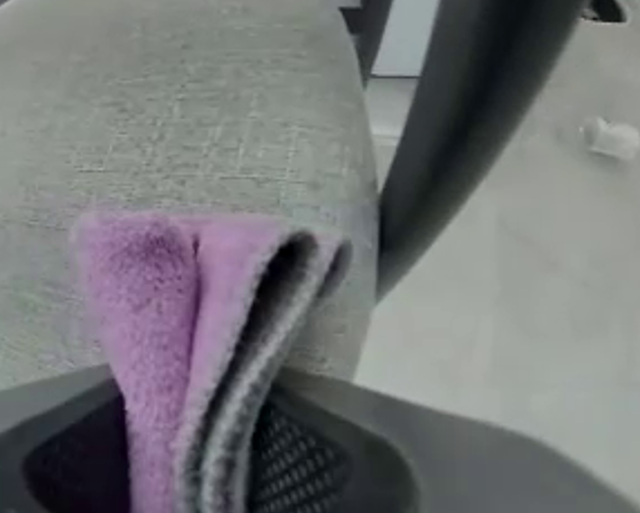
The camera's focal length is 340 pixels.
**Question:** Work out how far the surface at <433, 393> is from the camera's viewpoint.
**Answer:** Its depth is about 57 cm.

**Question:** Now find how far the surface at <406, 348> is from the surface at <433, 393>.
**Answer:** It comes to 9 cm.

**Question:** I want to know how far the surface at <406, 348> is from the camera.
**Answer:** The camera is 57 cm from the surface at <406, 348>.

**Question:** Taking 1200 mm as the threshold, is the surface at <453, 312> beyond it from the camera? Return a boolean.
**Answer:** false

